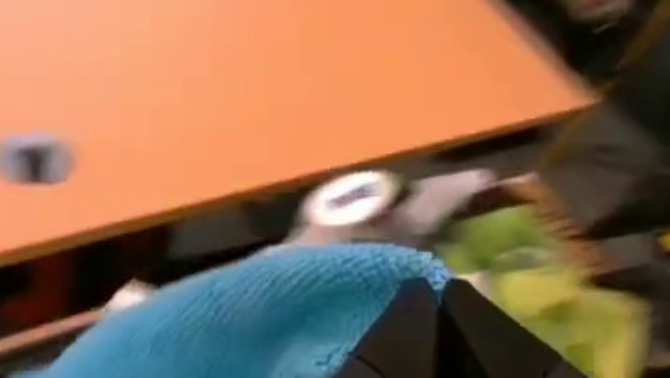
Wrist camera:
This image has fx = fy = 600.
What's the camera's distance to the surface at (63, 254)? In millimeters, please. Approximately 653 millimetres
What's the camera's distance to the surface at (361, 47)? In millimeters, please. Approximately 1048 millimetres
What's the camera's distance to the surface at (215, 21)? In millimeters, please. Approximately 917 millimetres
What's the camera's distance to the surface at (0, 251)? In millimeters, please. Approximately 559 millimetres
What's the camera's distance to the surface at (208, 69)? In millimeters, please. Approximately 840 millimetres
